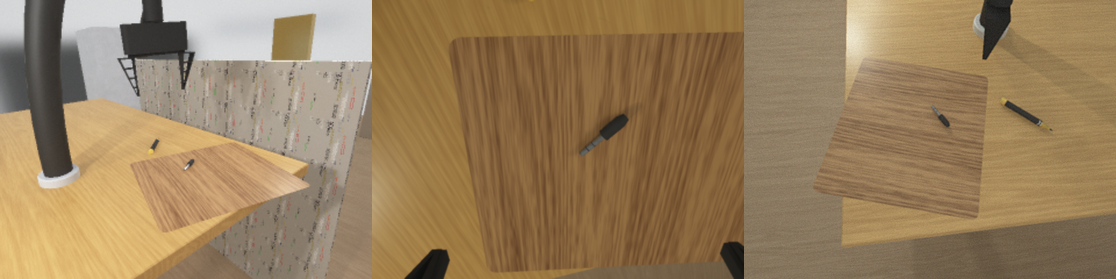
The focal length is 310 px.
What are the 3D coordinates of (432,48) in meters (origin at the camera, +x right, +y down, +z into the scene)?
(-0.105, -0.076, 0.262)

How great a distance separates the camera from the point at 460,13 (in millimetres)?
249

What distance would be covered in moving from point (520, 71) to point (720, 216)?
0.29 metres

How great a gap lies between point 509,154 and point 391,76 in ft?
0.41

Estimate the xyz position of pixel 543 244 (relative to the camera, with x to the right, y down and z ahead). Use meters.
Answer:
(-0.017, 0.128, 0.382)

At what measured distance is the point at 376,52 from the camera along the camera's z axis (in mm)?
261

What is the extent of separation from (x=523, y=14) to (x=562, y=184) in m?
0.18

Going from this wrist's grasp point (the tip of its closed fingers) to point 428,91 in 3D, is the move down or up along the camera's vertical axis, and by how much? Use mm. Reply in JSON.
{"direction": "up", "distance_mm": 86}

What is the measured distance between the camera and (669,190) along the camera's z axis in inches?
13.77

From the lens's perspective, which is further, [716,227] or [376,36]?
[716,227]

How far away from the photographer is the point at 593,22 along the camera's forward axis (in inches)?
10.16

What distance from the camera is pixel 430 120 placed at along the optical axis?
0.962 feet

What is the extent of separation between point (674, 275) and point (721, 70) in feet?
6.12

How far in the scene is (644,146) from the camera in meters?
0.32

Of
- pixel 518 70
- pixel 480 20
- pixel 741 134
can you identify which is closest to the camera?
pixel 480 20

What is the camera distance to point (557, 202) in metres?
0.35

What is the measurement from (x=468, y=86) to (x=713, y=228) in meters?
0.33

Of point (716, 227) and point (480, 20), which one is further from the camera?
point (716, 227)

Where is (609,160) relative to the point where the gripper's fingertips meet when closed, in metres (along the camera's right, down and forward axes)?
(0.044, -0.021, 0.205)

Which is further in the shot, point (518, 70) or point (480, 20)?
point (518, 70)

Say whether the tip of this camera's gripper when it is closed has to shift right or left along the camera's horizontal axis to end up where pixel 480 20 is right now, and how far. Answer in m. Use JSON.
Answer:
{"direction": "left", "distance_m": 0.073}

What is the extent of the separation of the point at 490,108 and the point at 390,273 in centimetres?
26.7

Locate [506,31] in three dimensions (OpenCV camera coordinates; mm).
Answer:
(-43, -89, 258)

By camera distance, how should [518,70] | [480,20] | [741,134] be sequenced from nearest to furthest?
[480,20] < [518,70] < [741,134]

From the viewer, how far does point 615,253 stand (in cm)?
39.7

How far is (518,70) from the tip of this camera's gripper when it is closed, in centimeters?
19.0

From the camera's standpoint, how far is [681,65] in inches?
11.00
